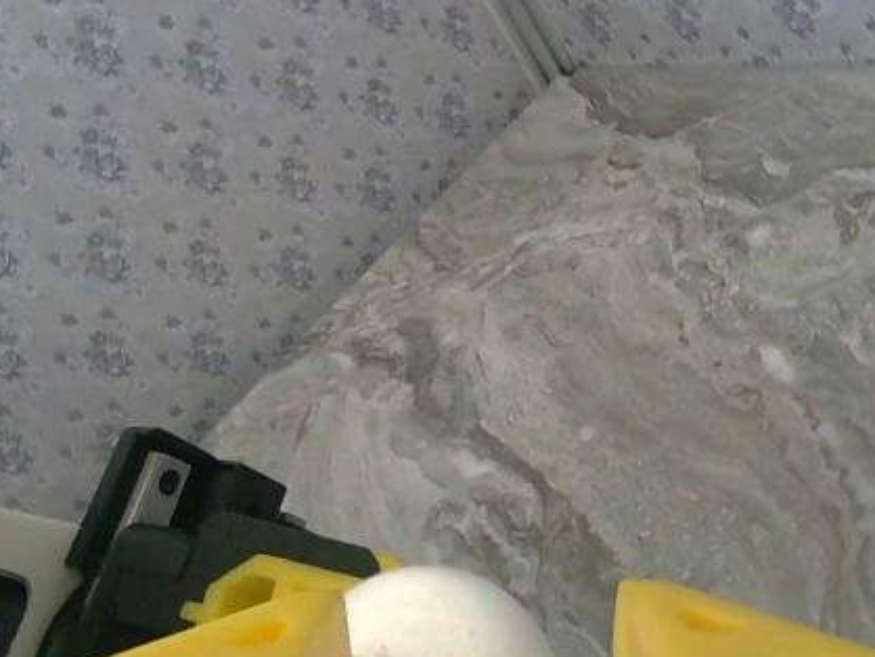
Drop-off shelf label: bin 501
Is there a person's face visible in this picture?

No, there isn't.

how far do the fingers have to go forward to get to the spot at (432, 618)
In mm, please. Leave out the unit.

21

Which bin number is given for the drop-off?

The drop-off is bin 501.

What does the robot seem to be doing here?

Gripping or approaching a white rounded object

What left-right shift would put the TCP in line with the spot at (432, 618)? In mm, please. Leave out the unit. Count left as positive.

7

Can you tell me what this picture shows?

Yellow gripper fingers and a black mechanism are near a smooth white rounded object, with a grey marbled surface and flowery wallpaper behind them.

